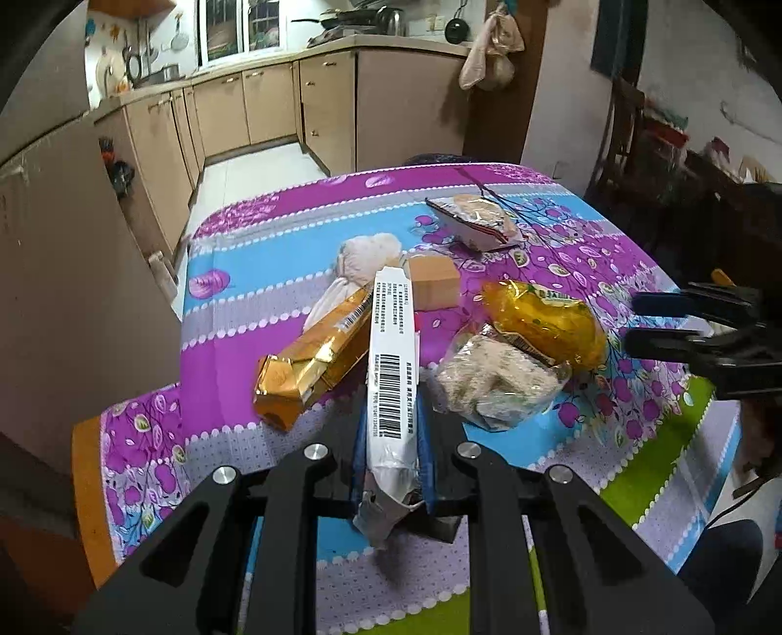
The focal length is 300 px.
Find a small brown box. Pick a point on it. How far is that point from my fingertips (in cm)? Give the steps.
Where the fingertips would meet: pixel (393, 401), depth ≈ 13.1 cm
Small brown box: pixel (433, 281), depth ≈ 20.9 cm
Forward = object depth − fingertip depth = 20.9 − 13.1 = 7.8 cm
Right of the fingertips ≈ 2.8 cm
Down from the fingertips ≈ -6.4 cm
Distance = √(forward² + right² + down²) = √(7.8² + 2.8² + (-6.4)²) = 10.5 cm
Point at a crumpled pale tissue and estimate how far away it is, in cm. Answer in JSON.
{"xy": [367, 257], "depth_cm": 21.9}
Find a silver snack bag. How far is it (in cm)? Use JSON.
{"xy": [476, 222], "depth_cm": 24.7}
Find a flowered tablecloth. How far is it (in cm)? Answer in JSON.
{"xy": [610, 254], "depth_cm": 31.1}
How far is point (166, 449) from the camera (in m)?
0.190
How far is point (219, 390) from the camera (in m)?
0.174
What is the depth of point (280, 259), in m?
0.262
